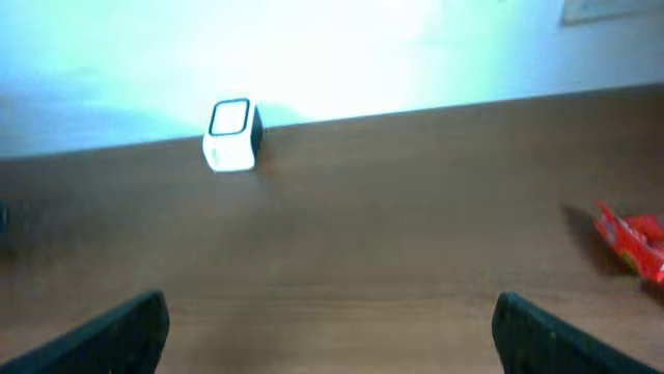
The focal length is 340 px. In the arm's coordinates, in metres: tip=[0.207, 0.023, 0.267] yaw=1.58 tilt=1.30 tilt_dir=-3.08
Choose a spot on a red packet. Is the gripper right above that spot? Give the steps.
Red packet: at (633, 239)
Where the gripper would land: below the picture
Gap right in the picture ≈ 0.288 m
Gap up in the picture ≈ 0.185 m
Picture right, in the arm's axes = (cos(yaw), sin(yaw)) = (cos(1.58), sin(1.58)) = (-0.009, 1.000)
Picture up, in the arm's axes = (-sin(yaw), cos(yaw)) = (-1.000, -0.009)
Move = gap right × picture right + gap up × picture up = 0.288 × (-0.009, 1.000) + 0.185 × (-1.000, -0.009) = (-0.188, 0.286) m
Goal = tip + move = (0.207, 0.023) + (-0.188, 0.286) = (0.019, 0.309) m
Distance to move = √((-0.188)² + 0.286²) = 0.342 m
Lined up (within 0.02 m)? 0.342 ≥ 0.02, so no
